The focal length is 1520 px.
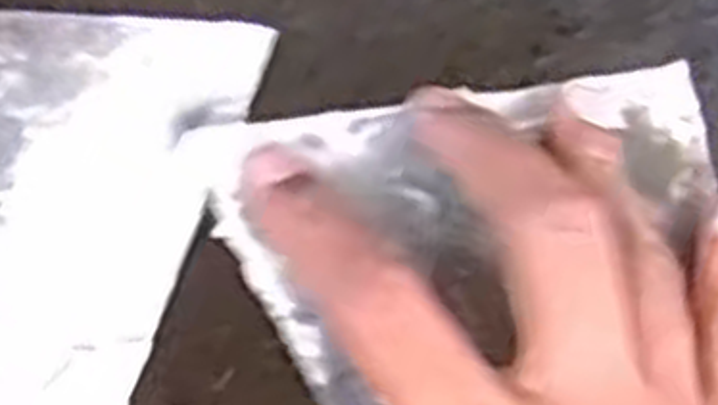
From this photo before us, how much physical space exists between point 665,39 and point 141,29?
2.640ft

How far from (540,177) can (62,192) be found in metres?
0.109

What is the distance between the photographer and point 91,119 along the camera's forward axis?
0.342 metres

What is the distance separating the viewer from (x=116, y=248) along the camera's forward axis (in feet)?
1.189

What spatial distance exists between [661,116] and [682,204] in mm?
26

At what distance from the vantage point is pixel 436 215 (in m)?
0.363

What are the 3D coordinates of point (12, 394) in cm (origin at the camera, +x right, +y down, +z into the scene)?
(-8.2, 4.6, 36.2)

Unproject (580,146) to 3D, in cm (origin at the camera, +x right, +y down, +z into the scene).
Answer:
(5.4, -1.4, 37.0)

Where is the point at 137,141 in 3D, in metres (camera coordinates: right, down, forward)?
(-0.051, -0.014, 0.352)

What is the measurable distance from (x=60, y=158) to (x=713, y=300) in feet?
0.517

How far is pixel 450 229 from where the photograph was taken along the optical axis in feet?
1.192

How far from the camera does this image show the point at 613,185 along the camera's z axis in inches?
14.35

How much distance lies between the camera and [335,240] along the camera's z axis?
12.67 inches

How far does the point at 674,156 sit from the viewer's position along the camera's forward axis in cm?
40.2

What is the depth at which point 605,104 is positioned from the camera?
1.317 ft

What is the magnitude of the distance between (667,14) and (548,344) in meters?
0.821

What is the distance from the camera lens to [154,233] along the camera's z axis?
0.366 meters
